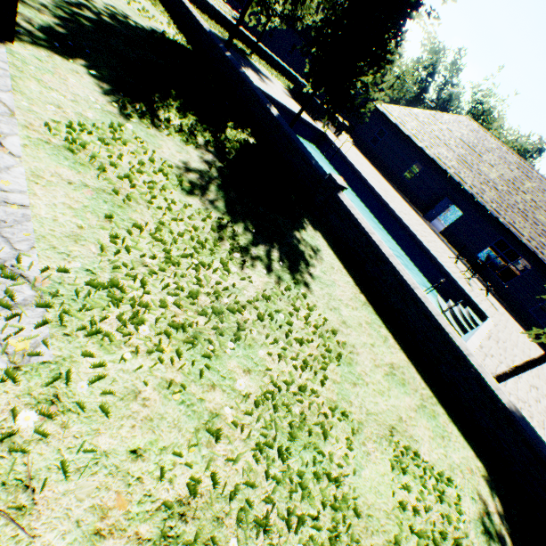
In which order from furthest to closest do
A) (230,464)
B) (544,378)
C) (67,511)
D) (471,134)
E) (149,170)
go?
(471,134)
(544,378)
(149,170)
(230,464)
(67,511)

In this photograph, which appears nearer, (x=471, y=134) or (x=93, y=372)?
(x=93, y=372)

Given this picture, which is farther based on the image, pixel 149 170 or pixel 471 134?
pixel 471 134

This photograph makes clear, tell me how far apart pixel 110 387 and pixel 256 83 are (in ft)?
54.2

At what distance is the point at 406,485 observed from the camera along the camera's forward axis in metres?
3.33

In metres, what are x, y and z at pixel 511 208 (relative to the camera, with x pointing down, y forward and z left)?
(-4.77, 20.99, -17.74)

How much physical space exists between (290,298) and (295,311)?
0.23 meters

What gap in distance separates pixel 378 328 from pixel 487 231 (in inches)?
840

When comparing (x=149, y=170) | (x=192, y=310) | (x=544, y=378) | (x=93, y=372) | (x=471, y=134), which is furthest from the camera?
(x=471, y=134)

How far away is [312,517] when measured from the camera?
2449 mm

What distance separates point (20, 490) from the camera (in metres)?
1.59

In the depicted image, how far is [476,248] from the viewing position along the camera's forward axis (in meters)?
21.5

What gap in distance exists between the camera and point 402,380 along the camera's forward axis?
483 cm

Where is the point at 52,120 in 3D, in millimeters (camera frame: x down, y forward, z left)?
(-1925, 3629, 2780)

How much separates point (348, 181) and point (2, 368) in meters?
18.5

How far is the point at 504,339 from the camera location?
1229cm

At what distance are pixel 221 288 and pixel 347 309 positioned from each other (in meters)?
2.68

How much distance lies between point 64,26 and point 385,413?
8836 millimetres

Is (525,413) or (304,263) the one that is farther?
(525,413)

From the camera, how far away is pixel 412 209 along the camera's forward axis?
22481 millimetres

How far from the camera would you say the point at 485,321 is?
1218 centimetres

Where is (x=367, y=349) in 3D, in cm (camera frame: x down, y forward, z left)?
(129, 478, -159)

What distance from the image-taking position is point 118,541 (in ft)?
5.55
